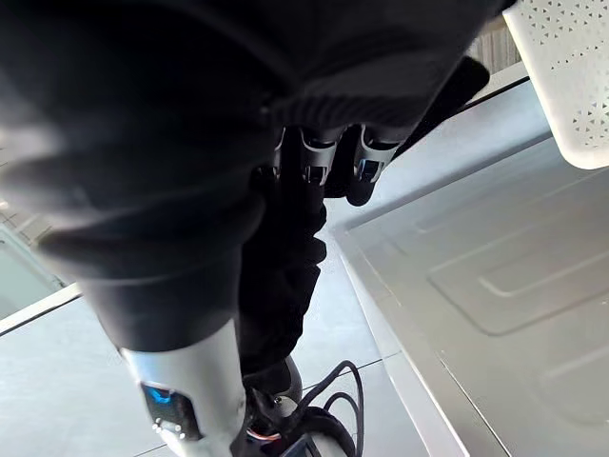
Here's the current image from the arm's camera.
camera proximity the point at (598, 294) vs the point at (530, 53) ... the point at (598, 294)
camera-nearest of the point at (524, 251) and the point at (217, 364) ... the point at (217, 364)
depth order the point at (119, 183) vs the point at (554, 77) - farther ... the point at (554, 77)
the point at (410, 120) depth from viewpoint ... 3.2 inches
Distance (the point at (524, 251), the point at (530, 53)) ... 8.8 inches
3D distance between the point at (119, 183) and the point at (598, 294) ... 15.5 inches
